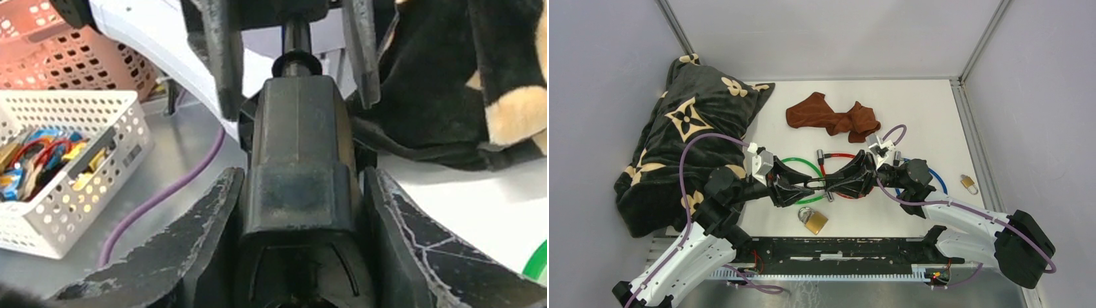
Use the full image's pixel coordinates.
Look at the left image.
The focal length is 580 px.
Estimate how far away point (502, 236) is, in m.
0.470
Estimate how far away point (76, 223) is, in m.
0.639
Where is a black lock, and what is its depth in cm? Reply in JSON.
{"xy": [298, 191], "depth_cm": 10.7}
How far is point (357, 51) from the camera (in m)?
0.176
